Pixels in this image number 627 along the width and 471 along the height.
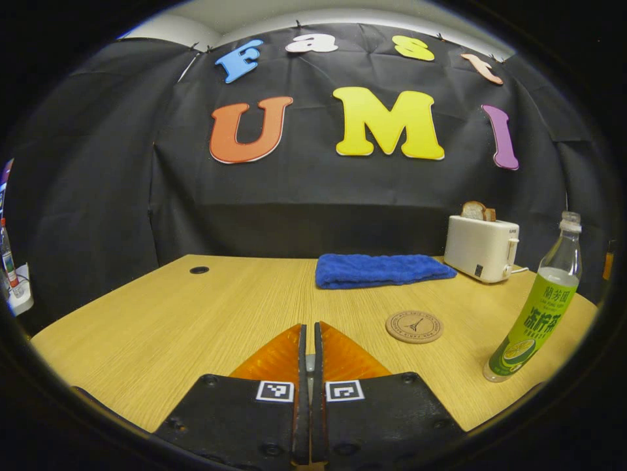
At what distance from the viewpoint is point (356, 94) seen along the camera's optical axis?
20.51 inches

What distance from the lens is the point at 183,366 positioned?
0.153m

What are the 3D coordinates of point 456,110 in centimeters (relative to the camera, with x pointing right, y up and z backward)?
(48.7, 48.2, -45.7)

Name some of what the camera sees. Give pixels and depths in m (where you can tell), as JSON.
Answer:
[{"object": "folded blue towel", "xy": [381, 269], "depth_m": 0.423}, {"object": "white toaster", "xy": [481, 246], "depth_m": 0.355}, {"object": "wooden table", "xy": [185, 314], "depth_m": 0.265}, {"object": "round coaster", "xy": [414, 326], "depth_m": 0.243}, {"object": "green-labelled water bottle", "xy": [535, 314]}]

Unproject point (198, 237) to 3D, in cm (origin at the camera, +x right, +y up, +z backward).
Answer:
(-40.1, -0.7, -65.4)

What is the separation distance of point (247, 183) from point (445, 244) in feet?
2.088

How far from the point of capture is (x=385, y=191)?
1.778ft

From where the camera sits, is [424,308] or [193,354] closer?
[193,354]

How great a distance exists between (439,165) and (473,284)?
15.29 inches

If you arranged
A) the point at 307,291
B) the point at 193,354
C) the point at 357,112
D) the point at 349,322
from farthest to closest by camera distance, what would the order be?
the point at 357,112
the point at 307,291
the point at 349,322
the point at 193,354

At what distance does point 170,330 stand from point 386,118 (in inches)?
29.96

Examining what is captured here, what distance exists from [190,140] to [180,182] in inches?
7.55

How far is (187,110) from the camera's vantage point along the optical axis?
1.950 ft

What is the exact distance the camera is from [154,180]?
2.005ft

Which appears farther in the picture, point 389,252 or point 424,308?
point 389,252

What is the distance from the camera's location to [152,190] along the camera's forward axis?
61.2 cm

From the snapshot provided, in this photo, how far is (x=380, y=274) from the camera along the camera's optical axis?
0.402 metres

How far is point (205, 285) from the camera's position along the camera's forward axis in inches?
15.35
